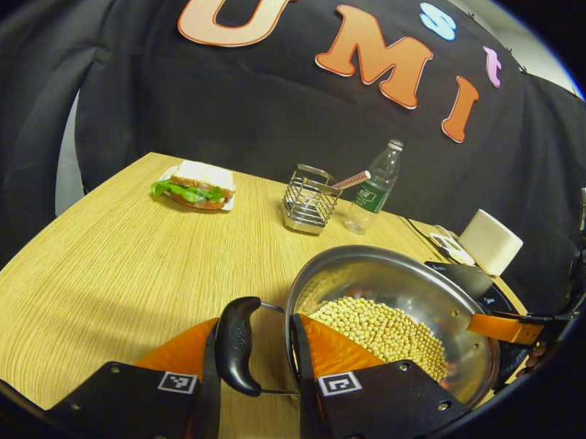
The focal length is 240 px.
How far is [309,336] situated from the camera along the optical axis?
0.116 meters

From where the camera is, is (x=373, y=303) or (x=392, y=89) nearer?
(x=373, y=303)

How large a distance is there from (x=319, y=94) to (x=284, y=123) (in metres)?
0.142

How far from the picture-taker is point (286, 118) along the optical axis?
1.973 feet

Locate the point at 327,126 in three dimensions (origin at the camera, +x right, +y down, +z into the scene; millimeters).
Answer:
(110, -303, 633)

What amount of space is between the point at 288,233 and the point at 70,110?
660mm

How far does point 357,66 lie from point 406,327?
714 mm

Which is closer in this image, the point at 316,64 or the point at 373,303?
the point at 373,303

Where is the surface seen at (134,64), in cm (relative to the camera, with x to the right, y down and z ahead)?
(-43.3, -51.3, 41.0)

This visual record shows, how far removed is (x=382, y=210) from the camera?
2.739 feet

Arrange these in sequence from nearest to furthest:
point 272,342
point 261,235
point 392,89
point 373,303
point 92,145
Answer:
point 272,342 < point 373,303 < point 261,235 < point 92,145 < point 392,89

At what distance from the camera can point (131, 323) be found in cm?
13.9

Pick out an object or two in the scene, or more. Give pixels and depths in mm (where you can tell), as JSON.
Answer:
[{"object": "plate", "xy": [228, 205], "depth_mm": 374}, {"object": "wooden table", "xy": [117, 271], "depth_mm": 177}, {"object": "wire caddy", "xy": [309, 201]}, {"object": "steel pot", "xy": [395, 282], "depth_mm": 278}]

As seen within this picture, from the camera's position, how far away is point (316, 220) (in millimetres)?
420

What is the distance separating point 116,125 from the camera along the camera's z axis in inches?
19.25

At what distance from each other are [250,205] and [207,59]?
482 mm

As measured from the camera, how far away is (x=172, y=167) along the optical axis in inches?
16.35

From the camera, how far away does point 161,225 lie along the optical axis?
27.0cm
